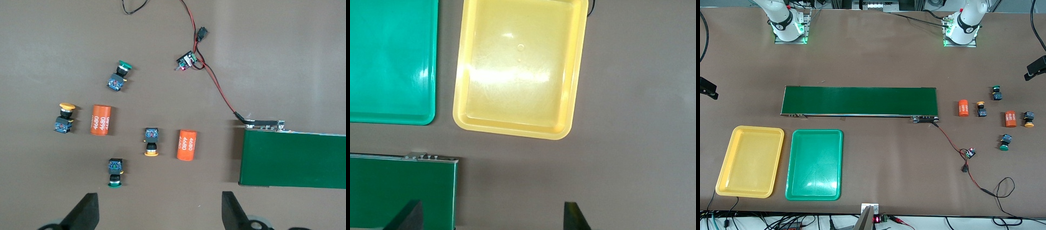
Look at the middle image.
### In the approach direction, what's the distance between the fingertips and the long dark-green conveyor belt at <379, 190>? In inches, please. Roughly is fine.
13

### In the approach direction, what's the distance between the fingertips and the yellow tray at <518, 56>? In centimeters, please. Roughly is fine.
40

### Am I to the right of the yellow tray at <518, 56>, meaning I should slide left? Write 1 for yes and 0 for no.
0

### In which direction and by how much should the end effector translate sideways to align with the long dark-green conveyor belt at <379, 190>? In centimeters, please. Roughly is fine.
26 left

